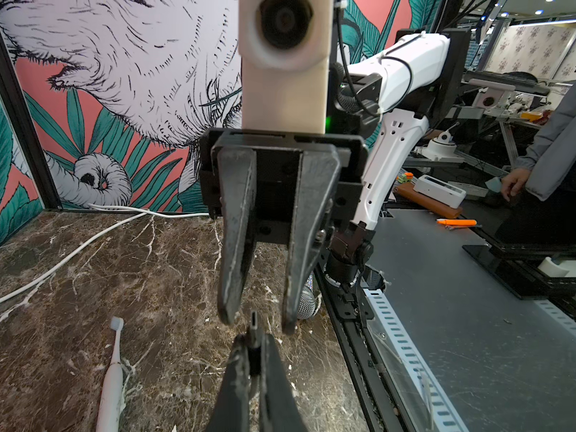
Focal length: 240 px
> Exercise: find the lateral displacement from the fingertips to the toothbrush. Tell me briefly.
18.9 centimeters to the left to line up with the toothbrush.
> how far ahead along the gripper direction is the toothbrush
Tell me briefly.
About 11.2 centimeters, forward only.
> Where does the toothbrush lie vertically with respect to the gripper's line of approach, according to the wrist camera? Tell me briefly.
Moving 26.0 centimeters down aligns it.
